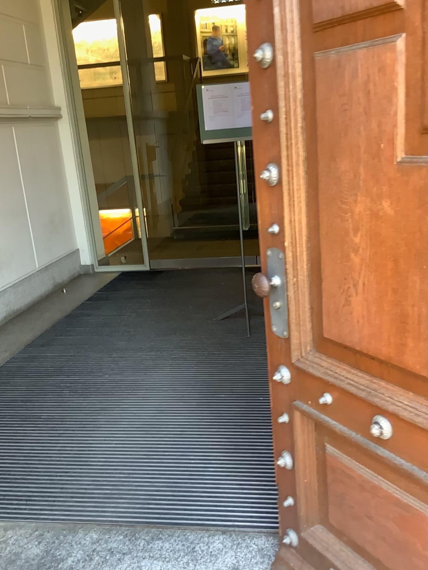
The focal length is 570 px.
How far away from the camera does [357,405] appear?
148cm

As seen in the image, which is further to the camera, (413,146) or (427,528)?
(427,528)

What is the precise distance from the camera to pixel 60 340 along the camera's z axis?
14.4ft

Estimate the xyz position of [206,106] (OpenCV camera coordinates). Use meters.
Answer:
(-0.05, -1.29, 4.12)

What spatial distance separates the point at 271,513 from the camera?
2.27m

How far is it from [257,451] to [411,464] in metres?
1.45

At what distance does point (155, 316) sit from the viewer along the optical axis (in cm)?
471

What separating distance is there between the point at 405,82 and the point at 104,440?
92.9 inches

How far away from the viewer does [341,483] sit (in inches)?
64.0

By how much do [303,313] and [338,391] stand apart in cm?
24

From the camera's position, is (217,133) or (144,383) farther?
(217,133)

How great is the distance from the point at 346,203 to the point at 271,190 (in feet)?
0.99

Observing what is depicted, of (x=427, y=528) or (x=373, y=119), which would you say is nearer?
(x=373, y=119)

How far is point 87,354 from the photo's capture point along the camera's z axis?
4.08 m

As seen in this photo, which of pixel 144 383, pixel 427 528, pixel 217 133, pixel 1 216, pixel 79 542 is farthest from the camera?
pixel 1 216

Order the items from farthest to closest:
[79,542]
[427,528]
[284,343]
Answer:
[79,542]
[284,343]
[427,528]

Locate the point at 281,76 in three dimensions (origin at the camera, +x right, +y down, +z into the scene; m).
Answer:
(0.17, -0.52, 1.43)

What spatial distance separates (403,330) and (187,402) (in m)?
2.15

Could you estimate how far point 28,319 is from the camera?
4915mm

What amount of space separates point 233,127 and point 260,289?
272cm

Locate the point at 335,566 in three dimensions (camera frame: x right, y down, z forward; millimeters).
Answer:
(367, 850, 1713)

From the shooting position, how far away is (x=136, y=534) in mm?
2227

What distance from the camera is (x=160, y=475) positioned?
8.50ft
